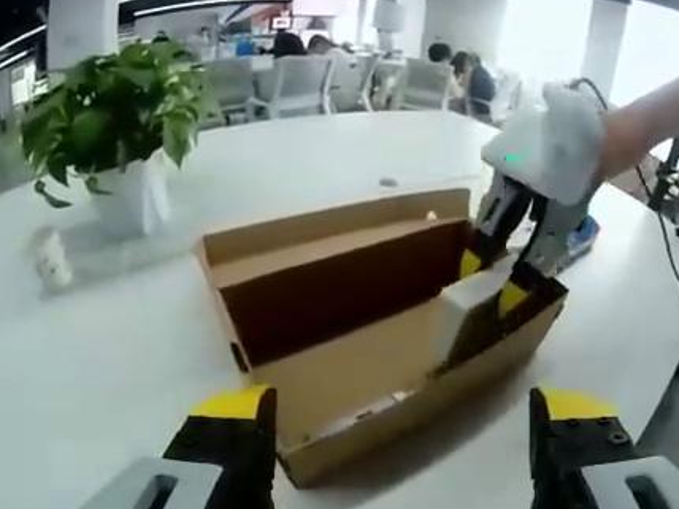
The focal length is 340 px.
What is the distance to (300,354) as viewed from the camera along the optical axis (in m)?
0.324

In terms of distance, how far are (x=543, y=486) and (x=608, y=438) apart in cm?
2.2

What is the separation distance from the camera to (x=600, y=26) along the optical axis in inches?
113.86

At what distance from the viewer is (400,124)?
105.5cm

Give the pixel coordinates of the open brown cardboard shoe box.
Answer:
[348,357]

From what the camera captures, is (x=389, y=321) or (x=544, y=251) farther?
(x=389, y=321)

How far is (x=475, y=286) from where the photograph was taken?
0.260 metres

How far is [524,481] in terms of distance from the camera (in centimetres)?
20.5

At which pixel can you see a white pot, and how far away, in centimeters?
[134,200], 45.7 centimeters

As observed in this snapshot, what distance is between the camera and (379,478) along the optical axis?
225 millimetres

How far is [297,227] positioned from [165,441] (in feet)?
1.025

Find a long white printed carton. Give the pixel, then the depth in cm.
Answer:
[470,313], 24.5 cm

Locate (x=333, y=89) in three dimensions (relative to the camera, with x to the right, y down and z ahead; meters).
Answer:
(-0.081, -1.313, 2.473)

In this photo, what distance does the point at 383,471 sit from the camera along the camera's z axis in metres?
0.229

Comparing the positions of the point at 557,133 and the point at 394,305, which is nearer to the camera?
the point at 557,133

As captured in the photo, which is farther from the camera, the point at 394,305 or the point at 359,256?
the point at 394,305

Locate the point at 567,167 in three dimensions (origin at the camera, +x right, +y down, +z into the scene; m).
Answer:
(0.138, -0.055, 0.167)

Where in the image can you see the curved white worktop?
[46, 389]

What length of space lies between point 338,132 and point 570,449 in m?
0.970

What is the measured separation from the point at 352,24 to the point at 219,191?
593.4 cm

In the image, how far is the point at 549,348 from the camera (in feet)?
1.049
